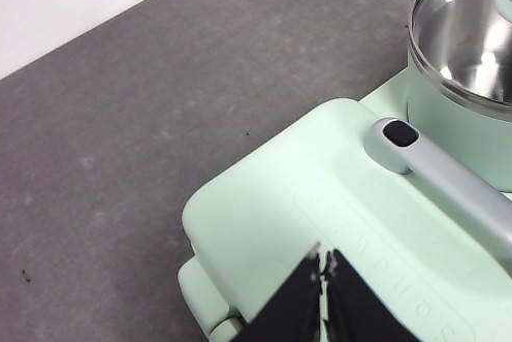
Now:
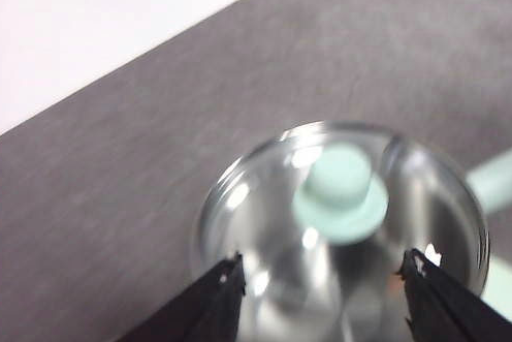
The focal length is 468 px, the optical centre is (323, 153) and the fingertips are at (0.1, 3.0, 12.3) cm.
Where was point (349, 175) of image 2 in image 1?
out of view
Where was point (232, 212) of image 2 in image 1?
[433, 14]
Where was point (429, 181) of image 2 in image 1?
out of view
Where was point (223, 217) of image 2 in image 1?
[426, 16]
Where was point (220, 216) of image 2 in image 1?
[425, 12]
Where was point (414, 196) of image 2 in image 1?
out of view
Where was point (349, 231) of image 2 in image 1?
out of view
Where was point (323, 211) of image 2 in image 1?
out of view
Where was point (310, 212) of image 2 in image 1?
[507, 8]
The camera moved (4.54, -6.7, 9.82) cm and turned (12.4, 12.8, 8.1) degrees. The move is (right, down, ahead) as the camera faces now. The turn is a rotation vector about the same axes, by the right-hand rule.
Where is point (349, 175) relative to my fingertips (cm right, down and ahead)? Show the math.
Match in image 1: out of view, so can't triangulate
Depth by eye ≈ 23.3 cm
Right of the camera = (x - centre x) · depth / focal length = (349 - 323) · 23.3 / 468 = 1.3 cm
Down from the camera = (y - centre y) · depth / focal length = (175 - 153) · 23.3 / 468 = 1.1 cm
From the fingertips = (right, down, depth) - fingertips = (1.3, 1.1, 23.3) - (0.1, 3.0, 12.3) = (1.2, -1.9, 11.0) cm
Between the fingers? no
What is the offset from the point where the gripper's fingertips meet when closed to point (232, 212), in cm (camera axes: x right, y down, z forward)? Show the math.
Match in image 1: (433, 14)
Lens distortion: small
Corrected for the turn = (433, 14) rotated by (-12.4, -12.8, -8.1) degrees = (312, 115)
Disparity in y = 115 - 212 = -97 px
Pixels from centre = 115 - 153 = -38 px
Depth = (focal length · move down - pixels from centre · move ahead) / disparity = (468 · (-6.7) - (-38) · 9.82) / (-97) = (-3135.6 - (-373.16)) / (-97) = -2762.44 / (-97) = 28.5 cm
Right of the camera = (x - centre x) · depth / focal length = (232 - 323) · 28.5 / 468 = -5.5 cm
Down from the camera = (y - centre y) · depth / focal length = (212 - 153) · 28.5 / 468 = 3.6 cm
From the fingertips = (right, down, depth) - fingertips = (-5.5, 3.6, 28.5) - (0.1, 3.0, 12.3) = (-5.6, 0.6, 16.2) cm
Between the fingers? no
